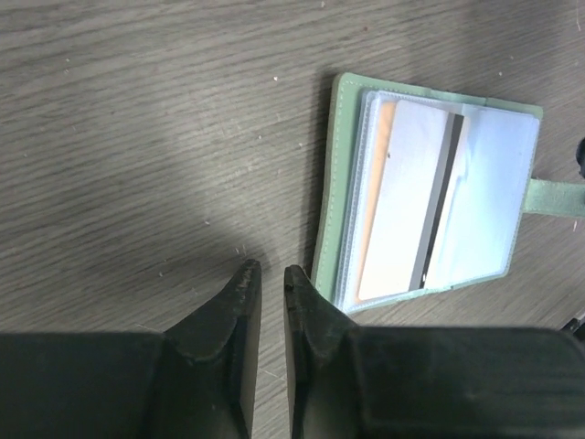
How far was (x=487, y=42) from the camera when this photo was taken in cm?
19.8

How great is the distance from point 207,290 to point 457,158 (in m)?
0.131

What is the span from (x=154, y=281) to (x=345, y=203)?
0.256ft

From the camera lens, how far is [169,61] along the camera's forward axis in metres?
0.118

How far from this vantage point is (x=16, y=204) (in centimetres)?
10.5

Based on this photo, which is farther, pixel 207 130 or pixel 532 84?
pixel 532 84

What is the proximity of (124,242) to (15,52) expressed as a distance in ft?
0.194

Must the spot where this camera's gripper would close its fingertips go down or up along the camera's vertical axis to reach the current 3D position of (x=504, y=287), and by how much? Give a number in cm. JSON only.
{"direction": "down", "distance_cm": 2.7}

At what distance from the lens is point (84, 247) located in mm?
118

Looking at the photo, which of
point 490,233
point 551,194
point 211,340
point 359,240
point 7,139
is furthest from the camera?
point 551,194

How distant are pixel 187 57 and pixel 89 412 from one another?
0.373ft

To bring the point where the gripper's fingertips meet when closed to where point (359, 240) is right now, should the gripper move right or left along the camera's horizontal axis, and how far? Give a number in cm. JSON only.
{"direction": "right", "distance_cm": 3.6}

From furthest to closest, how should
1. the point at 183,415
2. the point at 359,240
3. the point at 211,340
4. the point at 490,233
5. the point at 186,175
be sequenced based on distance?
the point at 490,233
the point at 359,240
the point at 186,175
the point at 211,340
the point at 183,415

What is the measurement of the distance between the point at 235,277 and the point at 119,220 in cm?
4.0

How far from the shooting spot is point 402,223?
178mm

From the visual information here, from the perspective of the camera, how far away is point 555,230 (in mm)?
291

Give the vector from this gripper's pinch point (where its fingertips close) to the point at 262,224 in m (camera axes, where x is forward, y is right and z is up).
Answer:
(0.002, -0.003, 0.017)

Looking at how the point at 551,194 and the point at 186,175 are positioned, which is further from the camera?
the point at 551,194

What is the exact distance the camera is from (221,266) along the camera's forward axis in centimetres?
14.5

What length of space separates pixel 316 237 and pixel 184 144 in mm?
68

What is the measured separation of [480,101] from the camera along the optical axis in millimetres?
200

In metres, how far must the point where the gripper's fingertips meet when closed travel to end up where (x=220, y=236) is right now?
0.023

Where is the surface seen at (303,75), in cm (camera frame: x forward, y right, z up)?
(14.5, 0.4, 5.3)

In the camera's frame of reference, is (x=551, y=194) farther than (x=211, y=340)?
Yes

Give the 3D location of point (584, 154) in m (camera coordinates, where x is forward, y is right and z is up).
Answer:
(0.155, 0.112, 0.025)

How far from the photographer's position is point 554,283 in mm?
312

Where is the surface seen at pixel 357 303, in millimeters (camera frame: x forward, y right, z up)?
(175, 29, -37)
